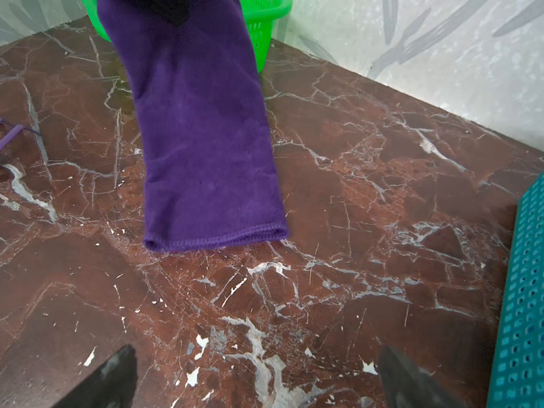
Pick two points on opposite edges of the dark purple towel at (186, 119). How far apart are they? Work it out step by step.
Actual size: about 13.7 cm
Endpoints: (140, 129), (264, 104)
Size in the image = sqrt((264 - 140)^2 + (129 - 104)^2) = 126 px
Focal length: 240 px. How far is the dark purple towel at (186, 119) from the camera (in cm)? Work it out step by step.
Distance from the camera = focal length * actual size / size in the image = 240 * 13.7 / 126 = 26.1 cm
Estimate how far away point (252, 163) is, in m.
0.28
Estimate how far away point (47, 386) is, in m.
0.18
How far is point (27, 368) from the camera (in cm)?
18.8
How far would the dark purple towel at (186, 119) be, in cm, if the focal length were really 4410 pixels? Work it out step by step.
Distance from the camera = focal length * actual size / size in the image = 4410 * 13.7 / 126 = 479.5 cm
